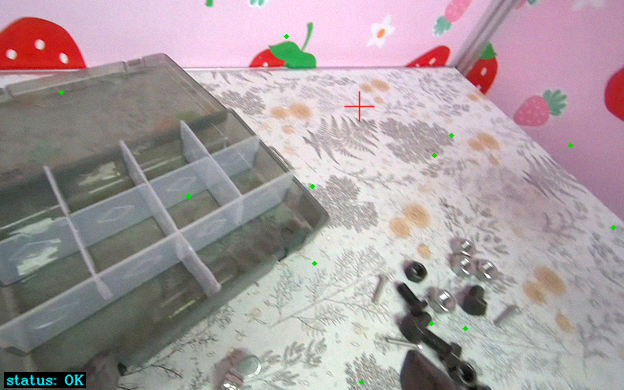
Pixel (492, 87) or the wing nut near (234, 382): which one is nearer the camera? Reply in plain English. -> That's the wing nut near (234, 382).
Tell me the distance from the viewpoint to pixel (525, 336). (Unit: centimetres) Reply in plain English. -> Pixel (525, 336) sits about 36.3 cm away.
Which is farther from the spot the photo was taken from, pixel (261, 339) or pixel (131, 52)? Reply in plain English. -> Pixel (131, 52) is further.
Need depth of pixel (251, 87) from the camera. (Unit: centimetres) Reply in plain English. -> Roughly 48.7 cm from the viewpoint.
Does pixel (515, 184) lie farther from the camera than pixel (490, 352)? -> Yes
